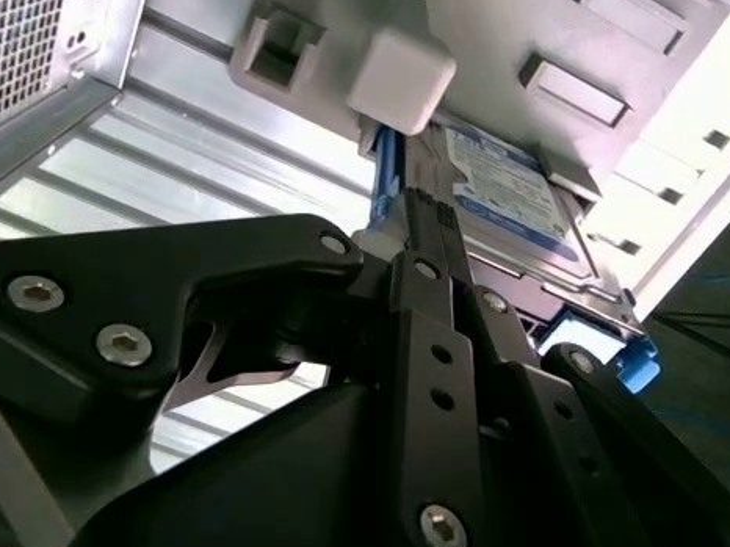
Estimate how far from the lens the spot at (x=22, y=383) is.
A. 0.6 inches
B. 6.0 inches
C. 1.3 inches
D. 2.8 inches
D

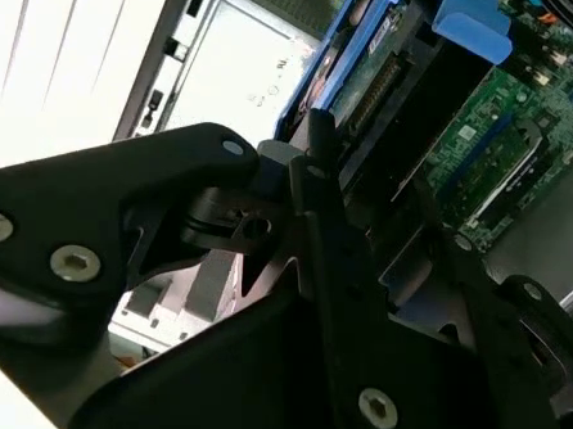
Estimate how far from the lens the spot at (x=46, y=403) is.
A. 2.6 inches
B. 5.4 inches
A

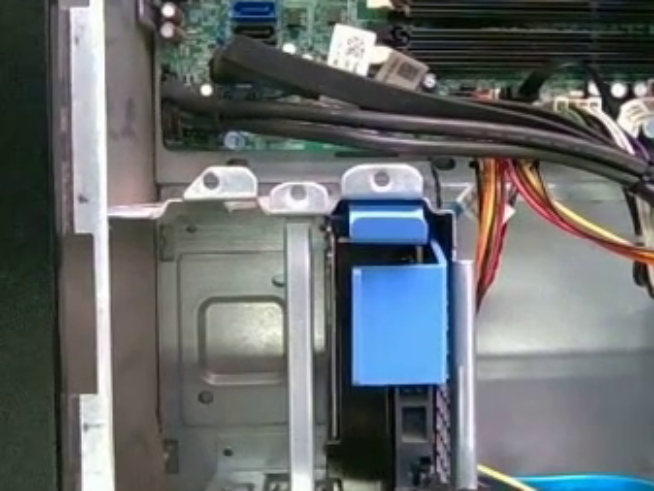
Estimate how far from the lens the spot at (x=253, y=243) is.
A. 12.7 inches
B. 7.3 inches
A

